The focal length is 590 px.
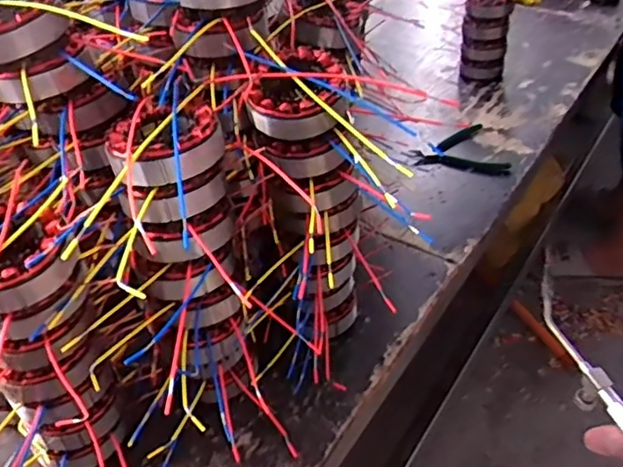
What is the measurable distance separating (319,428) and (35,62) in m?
0.412

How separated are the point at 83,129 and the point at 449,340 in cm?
92.7

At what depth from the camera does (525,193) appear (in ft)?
4.267

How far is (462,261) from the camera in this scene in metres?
0.742

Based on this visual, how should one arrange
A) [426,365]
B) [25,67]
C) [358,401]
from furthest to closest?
[426,365] → [358,401] → [25,67]

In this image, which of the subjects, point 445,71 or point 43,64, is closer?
point 43,64

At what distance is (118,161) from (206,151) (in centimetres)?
6.4

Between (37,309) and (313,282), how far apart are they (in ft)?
0.866

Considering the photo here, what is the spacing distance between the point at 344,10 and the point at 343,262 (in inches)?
10.86

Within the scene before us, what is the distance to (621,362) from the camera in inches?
50.02

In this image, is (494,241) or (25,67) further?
(494,241)

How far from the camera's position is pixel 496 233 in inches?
53.01

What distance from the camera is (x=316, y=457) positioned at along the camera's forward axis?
551 millimetres

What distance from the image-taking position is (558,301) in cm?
127.6

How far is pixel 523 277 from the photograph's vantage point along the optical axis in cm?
137.7

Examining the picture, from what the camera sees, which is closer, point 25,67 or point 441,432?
point 25,67

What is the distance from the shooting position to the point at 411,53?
4.311 ft

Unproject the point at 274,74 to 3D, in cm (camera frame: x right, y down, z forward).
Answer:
(-3.1, -13.5, 49.4)

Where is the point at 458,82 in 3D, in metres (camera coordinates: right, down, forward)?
(0.275, -0.284, 1.097)

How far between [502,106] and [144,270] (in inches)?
29.18

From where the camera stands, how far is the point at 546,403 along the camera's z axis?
1.197 meters

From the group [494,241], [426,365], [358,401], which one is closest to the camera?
[358,401]

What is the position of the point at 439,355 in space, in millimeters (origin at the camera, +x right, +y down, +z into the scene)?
(262, 248, 1193)
